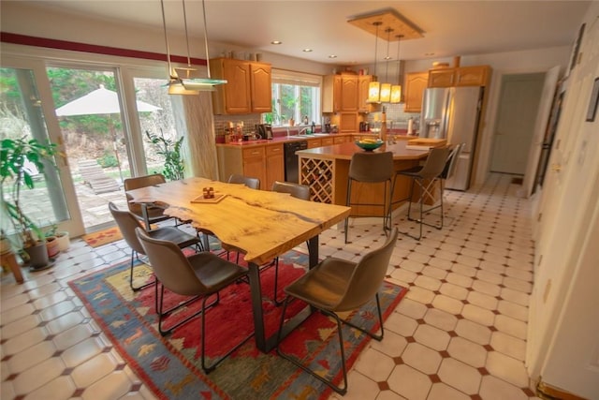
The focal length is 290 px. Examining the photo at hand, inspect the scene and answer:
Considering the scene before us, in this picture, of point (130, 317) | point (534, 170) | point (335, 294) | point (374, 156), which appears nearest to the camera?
point (335, 294)

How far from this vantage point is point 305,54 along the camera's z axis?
5.47m

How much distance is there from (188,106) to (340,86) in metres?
3.65

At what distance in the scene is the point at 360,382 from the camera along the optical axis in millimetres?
1604

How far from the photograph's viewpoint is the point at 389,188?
12.1 feet

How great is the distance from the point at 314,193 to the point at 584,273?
277cm

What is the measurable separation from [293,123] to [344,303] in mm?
5184

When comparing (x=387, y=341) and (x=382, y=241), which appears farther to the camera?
(x=382, y=241)

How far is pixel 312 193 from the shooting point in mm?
3873

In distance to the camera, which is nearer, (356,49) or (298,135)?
(356,49)

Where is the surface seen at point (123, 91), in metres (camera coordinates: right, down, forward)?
(-2.20, -1.35, 3.62)

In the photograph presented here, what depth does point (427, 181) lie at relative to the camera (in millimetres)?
4207

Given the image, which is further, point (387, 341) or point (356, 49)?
point (356, 49)

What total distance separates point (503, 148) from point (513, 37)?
308 centimetres

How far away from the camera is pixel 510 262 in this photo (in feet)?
9.36

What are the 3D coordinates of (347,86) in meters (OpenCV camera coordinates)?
(1.09, -2.55, 6.55)

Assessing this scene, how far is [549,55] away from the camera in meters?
4.85

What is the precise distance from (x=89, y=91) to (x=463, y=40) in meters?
5.12

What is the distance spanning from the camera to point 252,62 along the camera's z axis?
4684 millimetres

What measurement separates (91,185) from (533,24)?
582cm

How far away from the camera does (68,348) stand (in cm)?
189

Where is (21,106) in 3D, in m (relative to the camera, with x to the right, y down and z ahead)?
(-2.85, -0.96, 2.97)

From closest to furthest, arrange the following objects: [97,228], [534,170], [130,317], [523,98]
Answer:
[130,317]
[97,228]
[534,170]
[523,98]
